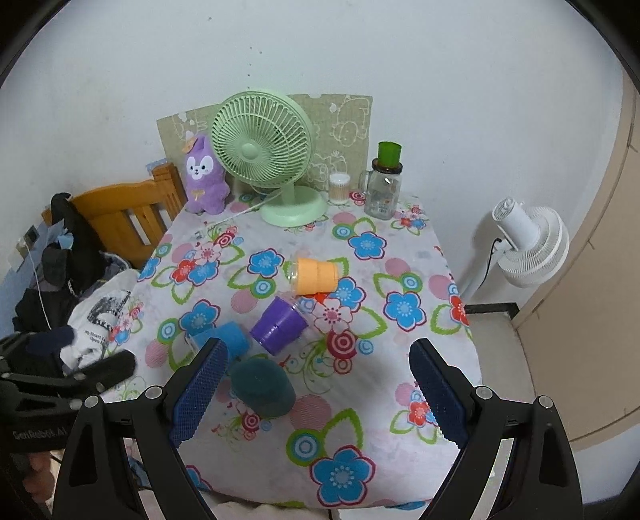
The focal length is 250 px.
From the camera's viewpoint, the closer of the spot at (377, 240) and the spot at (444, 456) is the spot at (444, 456).
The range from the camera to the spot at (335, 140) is 58.1 centimeters.
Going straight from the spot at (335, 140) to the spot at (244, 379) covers 59.0 centimeters.
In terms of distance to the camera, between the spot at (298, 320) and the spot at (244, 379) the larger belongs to the spot at (298, 320).
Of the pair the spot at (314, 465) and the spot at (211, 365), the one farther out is the spot at (314, 465).
